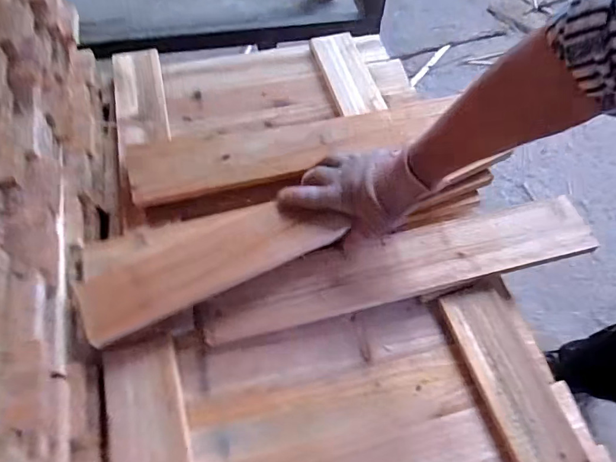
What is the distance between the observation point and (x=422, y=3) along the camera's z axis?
168.8 cm

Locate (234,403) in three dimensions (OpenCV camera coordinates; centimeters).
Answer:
(-8.0, 19.2, 50.0)

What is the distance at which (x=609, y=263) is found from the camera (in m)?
1.038

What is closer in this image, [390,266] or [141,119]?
[390,266]

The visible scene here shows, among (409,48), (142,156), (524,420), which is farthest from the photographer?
(409,48)

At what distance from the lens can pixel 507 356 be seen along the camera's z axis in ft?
1.650

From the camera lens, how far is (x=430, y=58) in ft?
4.927

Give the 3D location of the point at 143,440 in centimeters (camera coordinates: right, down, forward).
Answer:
(-16.9, 21.6, 47.1)

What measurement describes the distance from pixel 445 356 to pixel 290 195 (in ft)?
0.879

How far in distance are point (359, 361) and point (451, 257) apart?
17.1 cm

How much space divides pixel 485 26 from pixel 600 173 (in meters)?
0.812

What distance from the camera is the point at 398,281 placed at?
53.9 centimetres

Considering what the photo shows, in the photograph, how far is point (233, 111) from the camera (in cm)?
74.6

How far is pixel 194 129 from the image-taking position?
0.716 m

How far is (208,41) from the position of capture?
120.8 centimetres

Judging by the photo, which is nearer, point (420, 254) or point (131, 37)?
point (420, 254)

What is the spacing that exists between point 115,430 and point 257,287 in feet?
0.680

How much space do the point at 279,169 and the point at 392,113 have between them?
7.60 inches

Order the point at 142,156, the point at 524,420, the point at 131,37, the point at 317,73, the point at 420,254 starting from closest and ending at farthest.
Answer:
1. the point at 524,420
2. the point at 420,254
3. the point at 142,156
4. the point at 317,73
5. the point at 131,37

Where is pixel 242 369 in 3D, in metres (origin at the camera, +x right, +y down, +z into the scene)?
(-0.075, 0.160, 0.519)

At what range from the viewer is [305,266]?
554mm

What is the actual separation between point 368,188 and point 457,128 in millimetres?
125

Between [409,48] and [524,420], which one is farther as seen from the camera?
[409,48]
